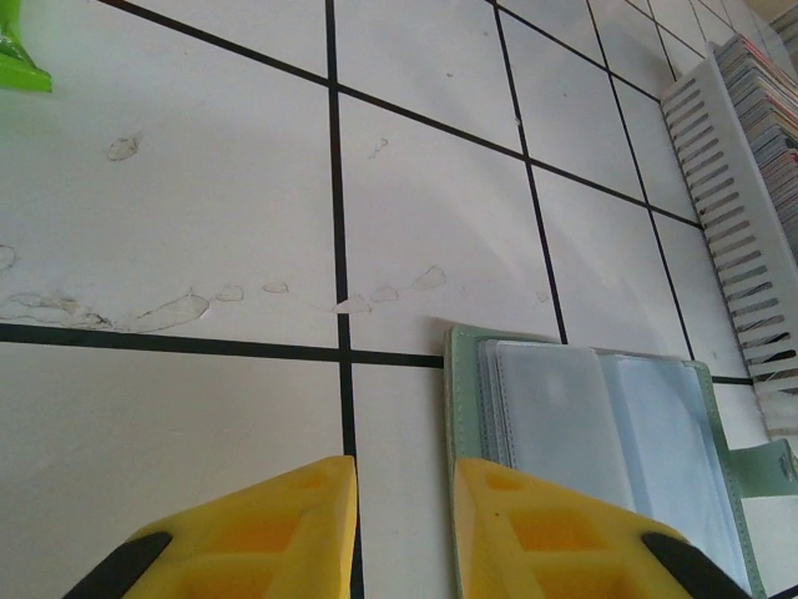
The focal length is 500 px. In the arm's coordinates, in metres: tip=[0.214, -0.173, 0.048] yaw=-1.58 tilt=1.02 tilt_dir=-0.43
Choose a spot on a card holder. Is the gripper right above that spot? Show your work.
Card holder: at (599, 426)
Spot straight below the gripper: (312, 493)
Error right in the image ≈ 0.098 m
Error up in the image ≈ 0.024 m
Image right, in the arm's axes = (cos(yaw), sin(yaw)) = (cos(-1.58), sin(-1.58)) = (-0.009, -1.000)
Image up, in the arm's axes = (-sin(yaw), cos(yaw)) = (1.000, -0.009)
Move = error right × image right + error up × image up = 0.098 × (-0.009, -1.000) + 0.024 × (1.000, -0.009) = (0.023, -0.098) m
Goal = tip + move = (0.214, -0.173) + (0.023, -0.098) = (0.237, -0.271) m
Distance to move = √(0.023² + (-0.098)²) = 0.101 m
Lined up (within 0.02 m)? 0.101 ≥ 0.02, so no
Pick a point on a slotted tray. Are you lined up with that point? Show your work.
Slotted tray: at (736, 212)
Spot straight below the gripper: (312, 493)
Error right in the image ≈ 0.247 m
Error up in the image ≈ 0.162 m
Image right, in the arm's axes = (cos(yaw), sin(yaw)) = (cos(-1.58), sin(-1.58)) = (-0.009, -1.000)
Image up, in the arm's axes = (-sin(yaw), cos(yaw)) = (1.000, -0.009)
Move = error right × image right + error up × image up = 0.247 × (-0.009, -1.000) + 0.162 × (1.000, -0.009) = (0.160, -0.248) m
Goal = tip + move = (0.214, -0.173) + (0.160, -0.248) = (0.374, -0.421) m
Distance to move = √(0.160² + (-0.248)²) = 0.295 m
Lined up (within 0.02 m)? 0.295 ≥ 0.02, so no
